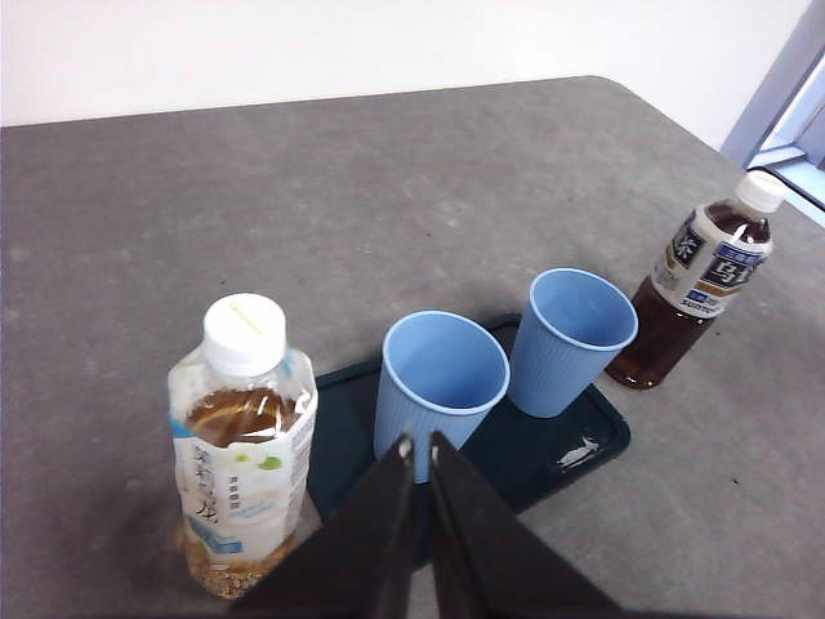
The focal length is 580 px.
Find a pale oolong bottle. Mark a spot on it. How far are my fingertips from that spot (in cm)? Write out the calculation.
Where the fingertips would meet: at (426, 451), depth ≈ 12.3 cm
Pale oolong bottle: at (241, 392), depth ≈ 23.8 cm
Forward = object depth - fingertip depth = 23.8 - 12.3 = 11.5 cm
Right of the fingertips ≈ -7.4 cm
Down from the fingertips ≈ 0.4 cm
Total distance = √(forward² + right² + down²) = √(11.5² + (-7.4)² + 0.4²) = 13.7 cm
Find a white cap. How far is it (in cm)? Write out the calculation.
Location: (245, 325)
Edges: (243, 293), (243, 375)
Size in pixels = 375 - 293 = 82 px
Physical size ≈ 3.3 cm
Depth = focal length · physical size / size in pixels = 580 · 3.3 / 82 = 23.3 cm
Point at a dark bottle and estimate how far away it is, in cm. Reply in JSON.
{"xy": [723, 241], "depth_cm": 43.3}
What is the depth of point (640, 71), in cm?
113.4
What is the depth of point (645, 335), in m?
0.51
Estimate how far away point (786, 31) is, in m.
1.31
